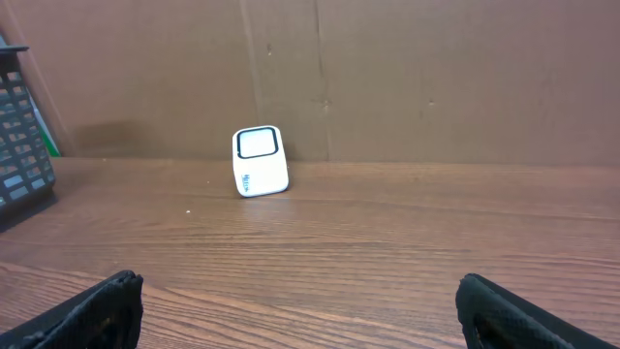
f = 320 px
<question>Which of the surface at (32, 272) or the brown cardboard wall at (437, 79) is the shorter distance from the camera?</question>
<answer>The surface at (32, 272)</answer>
<question>Calculate the distance from the surface at (420, 254) to the brown cardboard wall at (437, 79). (in inches) Roughly is fine.</question>
<answer>Approx. 13 inches</answer>
<question>From where this photo was taken, how far away is the surface at (161, 97) (inches)? Roughly is fine.</question>
<answer>Approx. 28 inches</answer>
<question>40 inches — is the surface at (455, 15) closer than that to the camera? Write 1 for yes and 0 for no.</question>
<answer>1</answer>
